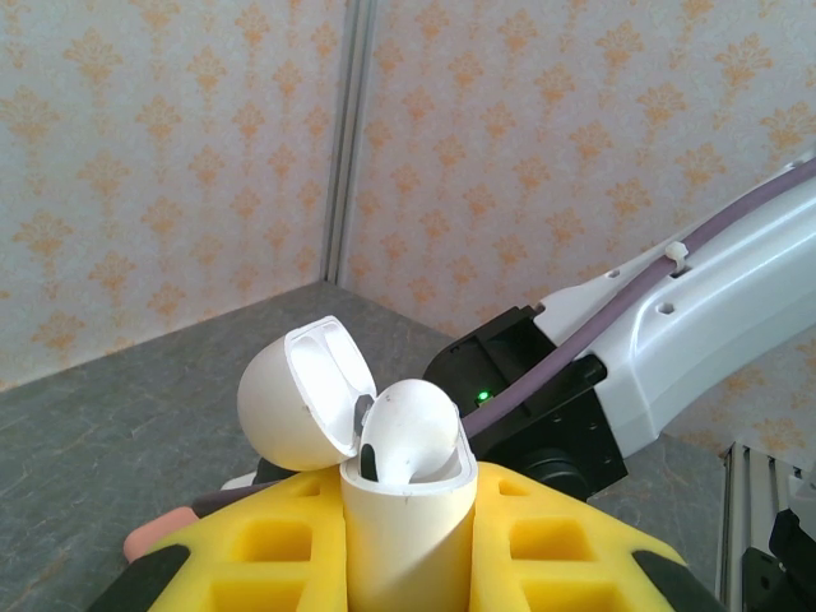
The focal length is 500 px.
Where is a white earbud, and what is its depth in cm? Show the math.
Position in the image: (412, 421)
Edge pixels: (362, 432), (458, 432)
Span in the image = 458 - 362 = 96 px
Physical span ≈ 1.5 cm
Distance from the camera = focal length · physical span / span in the image = 500 · 1.5 / 96 = 7.8 cm
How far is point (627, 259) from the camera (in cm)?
70.5
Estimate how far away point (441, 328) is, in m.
0.91
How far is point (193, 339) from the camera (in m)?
0.70
